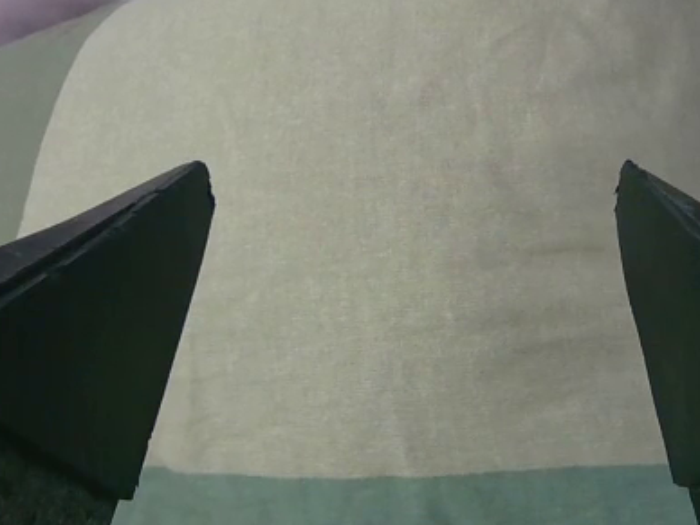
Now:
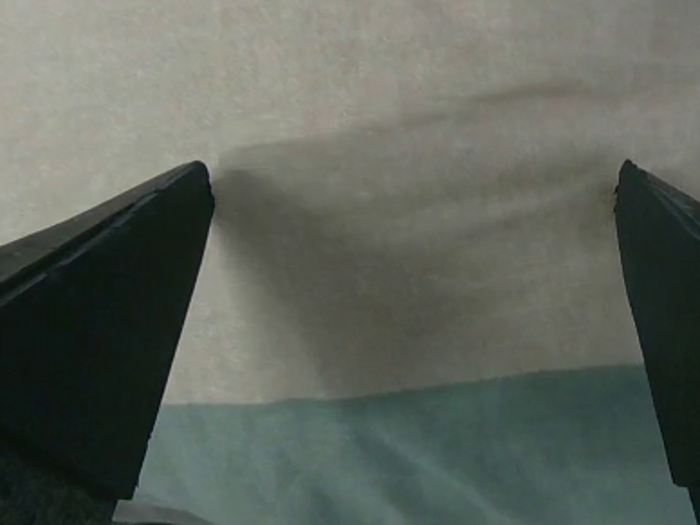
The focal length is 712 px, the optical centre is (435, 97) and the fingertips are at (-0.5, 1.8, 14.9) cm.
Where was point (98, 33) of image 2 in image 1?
[264, 188]
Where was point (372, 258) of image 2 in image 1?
[453, 364]
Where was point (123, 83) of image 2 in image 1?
[280, 225]
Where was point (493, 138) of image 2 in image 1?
[544, 279]
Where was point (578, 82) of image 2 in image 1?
[606, 243]
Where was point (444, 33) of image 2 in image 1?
[511, 203]
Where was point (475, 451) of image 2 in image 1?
out of view
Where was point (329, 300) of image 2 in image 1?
[418, 396]
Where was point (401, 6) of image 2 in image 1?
[482, 182]
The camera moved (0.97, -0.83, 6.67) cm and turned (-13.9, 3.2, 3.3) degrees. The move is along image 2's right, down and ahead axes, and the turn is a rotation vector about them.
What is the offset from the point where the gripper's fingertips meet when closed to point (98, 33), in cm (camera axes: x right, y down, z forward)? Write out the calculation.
Same point in image 1: (264, 188)
Lens distortion: small
Without the rotation = (264, 188) rotated by (13.9, -3.2, -3.3) degrees = (222, 26)
Shift in x = 222 − 98 = 124 px
Pixels from centre = 222 − 435 = -213 px
Depth = (focal length × move right − pixels from centre × move ahead) ÷ shift = (712 × 0.97 − (-213) × 6.67) ÷ 124 = (690.64 − (-1420.71)) ÷ 124 = 2111.35 ÷ 124 = 17.0 cm
Right of the camera = (x − centre x) × depth ÷ focal length = (98 − 435) × 17.0 ÷ 712 = -8.0 cm
Down from the camera = (y − centre y) × depth ÷ focal length = (33 − 97) × 17.0 ÷ 712 = -1.5 cm
Offset = (right, down, depth) − fingertips = (-8.0, -1.5, 17.0) − (-0.5, 1.8, 14.9) = (-7.5, -3.3, 2.1) cm
Would closing now pinch that exact spot? no
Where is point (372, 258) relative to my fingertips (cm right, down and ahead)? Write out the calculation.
Same point in image 1: (453, 364)
Lens distortion: small
Without the rotation = (453, 364) rotated by (13.9, -3.2, -3.3) degrees = (423, 180)
Shift in y = 180 − 258 = -78 px
Pixels from centre = 180 − 97 = 83 px
Depth = (focal length × move down − pixels from centre × move ahead) ÷ shift = (712 × (-0.83) − 83 × 6.67) ÷ (-78) = (-590.96 − 553.61) ÷ (-78) = -1144.57 ÷ (-78) = 14.7 cm
Right of the camera = (x − centre x) × depth ÷ focal length = (372 − 435) × 14.7 ÷ 712 = -1.3 cm
Down from the camera = (y − centre y) × depth ÷ focal length = (258 − 97) × 14.7 ÷ 712 = 3.3 cm
Offset = (right, down, depth) − fingertips = (-1.3, 3.3, 14.7) − (-0.5, 1.8, 14.9) = (-0.8, 1.5, -0.2) cm
Would closing now pinch that exact spot? yes
